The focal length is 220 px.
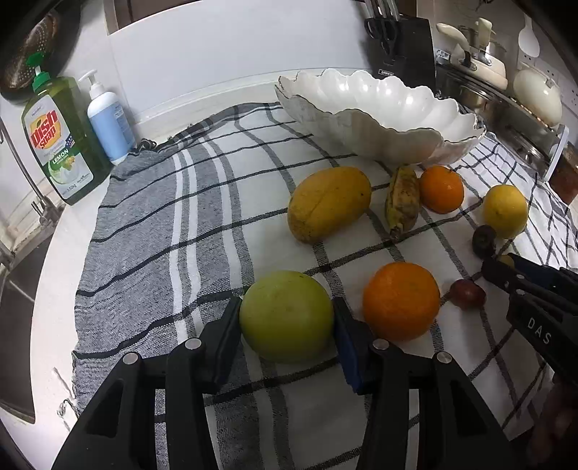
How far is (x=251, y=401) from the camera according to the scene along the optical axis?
0.10 meters

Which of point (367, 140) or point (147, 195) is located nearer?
point (367, 140)

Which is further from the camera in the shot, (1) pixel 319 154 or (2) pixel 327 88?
(2) pixel 327 88

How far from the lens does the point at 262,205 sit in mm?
191

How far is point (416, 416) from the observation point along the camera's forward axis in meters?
0.08

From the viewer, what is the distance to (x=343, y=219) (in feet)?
0.49

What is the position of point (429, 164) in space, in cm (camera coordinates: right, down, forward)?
(15.4, -8.7, 19.2)

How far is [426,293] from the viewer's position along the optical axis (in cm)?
9.6

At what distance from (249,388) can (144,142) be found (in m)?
0.36

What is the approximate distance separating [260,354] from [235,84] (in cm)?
43.3

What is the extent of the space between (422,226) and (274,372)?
161mm

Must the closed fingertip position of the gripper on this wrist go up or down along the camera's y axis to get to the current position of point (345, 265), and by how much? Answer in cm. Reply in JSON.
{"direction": "up", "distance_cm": 2.1}

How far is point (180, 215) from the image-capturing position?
191 mm

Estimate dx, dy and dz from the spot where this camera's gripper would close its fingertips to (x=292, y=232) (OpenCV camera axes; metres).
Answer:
(0.005, -0.044, 0.025)

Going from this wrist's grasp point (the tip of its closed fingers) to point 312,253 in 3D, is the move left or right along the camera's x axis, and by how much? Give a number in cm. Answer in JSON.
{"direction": "right", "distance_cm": 1.9}

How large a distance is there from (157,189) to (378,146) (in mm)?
239

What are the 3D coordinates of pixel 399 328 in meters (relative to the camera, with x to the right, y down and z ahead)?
(0.056, 0.041, 0.095)

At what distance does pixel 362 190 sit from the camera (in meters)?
0.15

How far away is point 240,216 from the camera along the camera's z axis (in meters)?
0.18

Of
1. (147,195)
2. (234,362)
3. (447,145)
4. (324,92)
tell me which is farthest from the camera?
(324,92)

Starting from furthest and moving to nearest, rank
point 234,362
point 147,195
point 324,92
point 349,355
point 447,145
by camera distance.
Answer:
point 324,92
point 147,195
point 447,145
point 234,362
point 349,355

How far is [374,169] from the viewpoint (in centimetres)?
21.5

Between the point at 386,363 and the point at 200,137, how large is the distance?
349 mm

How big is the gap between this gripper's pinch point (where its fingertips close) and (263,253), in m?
0.04

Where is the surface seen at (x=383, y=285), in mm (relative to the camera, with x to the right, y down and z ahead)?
(50, 20, 106)

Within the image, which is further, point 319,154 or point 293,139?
point 293,139
